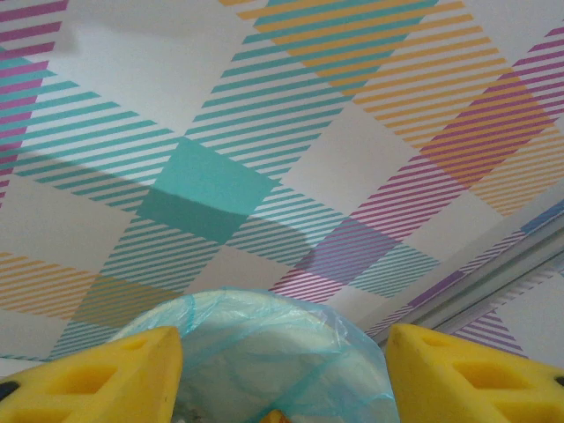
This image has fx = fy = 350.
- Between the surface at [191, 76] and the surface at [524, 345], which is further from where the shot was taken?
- The surface at [524, 345].
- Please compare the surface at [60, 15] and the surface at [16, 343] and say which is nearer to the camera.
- The surface at [60, 15].
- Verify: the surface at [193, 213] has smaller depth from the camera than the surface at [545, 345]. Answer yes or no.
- Yes.
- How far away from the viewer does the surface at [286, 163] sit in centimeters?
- Around 28.1cm.
